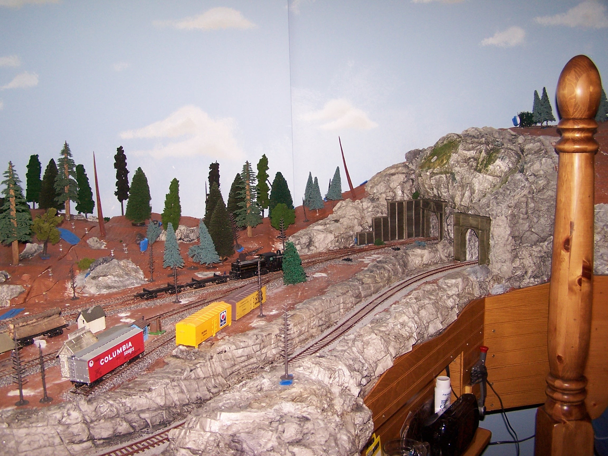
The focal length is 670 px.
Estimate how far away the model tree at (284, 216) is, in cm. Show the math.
Edge pixels: (279, 203), (279, 230)
Real size ≈ 7.4 cm
Apparent size = 230 - 203 = 27 px
Distance = focal length · real size / apparent size = 670 · 7.4 / 27 = 183.6 cm
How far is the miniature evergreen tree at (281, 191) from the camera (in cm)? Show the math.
Edge pixels: (279, 171), (288, 207)
Real size ≈ 10.6 cm
Apparent size = √((288 - 279)² + (207 - 171)²) = 37 px
Distance = focal length · real size / apparent size = 670 · 10.6 / 37 = 191.9 cm
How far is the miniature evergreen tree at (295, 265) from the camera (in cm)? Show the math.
Edge pixels: (290, 241), (294, 284)
Real size ≈ 10.3 cm
Apparent size = √((294 - 290)² + (284 - 241)²) = 43 px
Distance = focal length · real size / apparent size = 670 · 10.3 / 43 = 160.5 cm
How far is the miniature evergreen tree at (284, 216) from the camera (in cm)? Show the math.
Edge pixels: (284, 203), (284, 229)
Real size ≈ 7.2 cm
Apparent size = 229 - 203 = 26 px
Distance = focal length · real size / apparent size = 670 · 7.2 / 26 = 185.5 cm
